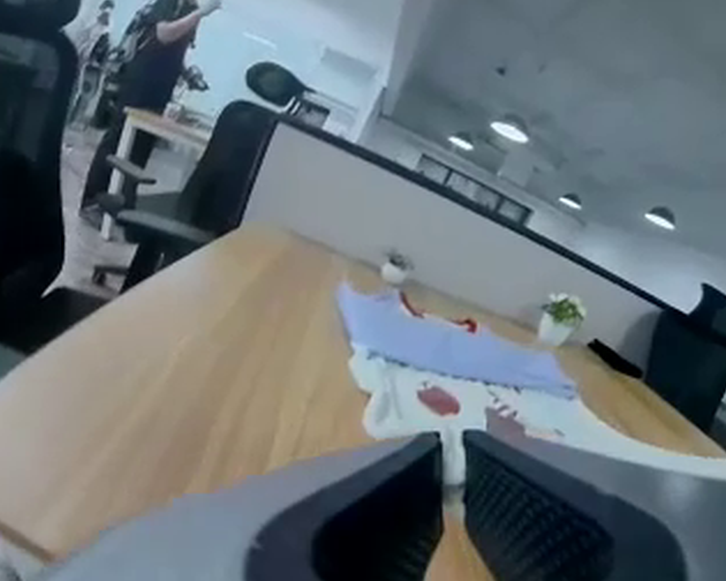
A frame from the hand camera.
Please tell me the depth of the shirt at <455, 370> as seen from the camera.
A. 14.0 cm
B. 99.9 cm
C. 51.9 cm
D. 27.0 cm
C

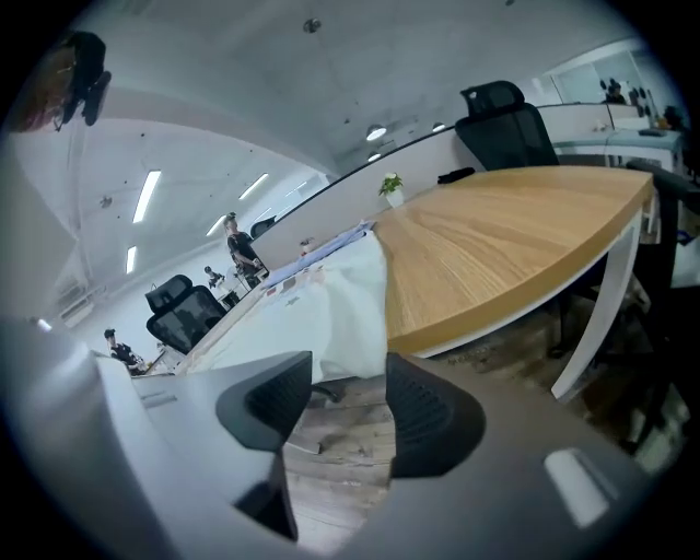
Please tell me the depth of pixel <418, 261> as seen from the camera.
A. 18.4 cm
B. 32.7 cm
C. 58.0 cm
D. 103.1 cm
A

